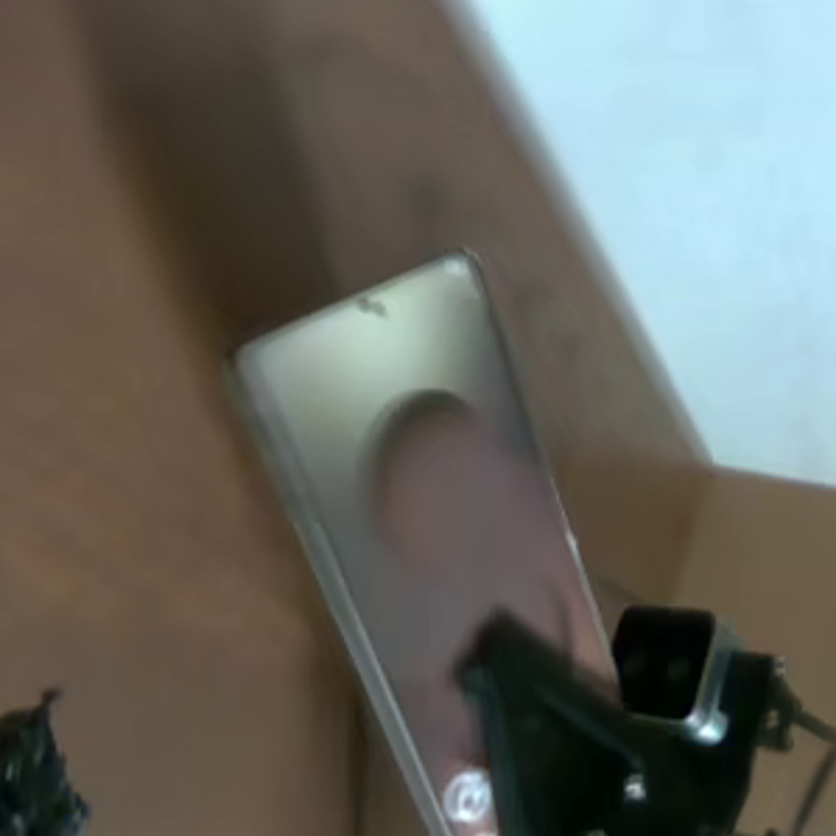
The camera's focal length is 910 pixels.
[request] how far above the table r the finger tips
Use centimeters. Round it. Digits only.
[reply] 25
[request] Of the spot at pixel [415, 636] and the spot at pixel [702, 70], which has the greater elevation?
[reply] spot at pixel [415, 636]
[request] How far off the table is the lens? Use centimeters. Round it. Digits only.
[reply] 29
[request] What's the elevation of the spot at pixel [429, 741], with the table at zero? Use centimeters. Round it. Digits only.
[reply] 18
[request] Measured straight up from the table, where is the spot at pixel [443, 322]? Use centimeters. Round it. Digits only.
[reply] 17
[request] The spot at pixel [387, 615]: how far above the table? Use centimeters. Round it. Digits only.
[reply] 17
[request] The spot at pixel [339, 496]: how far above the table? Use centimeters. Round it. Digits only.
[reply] 16
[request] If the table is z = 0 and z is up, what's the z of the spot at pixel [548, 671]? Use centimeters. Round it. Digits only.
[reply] 20
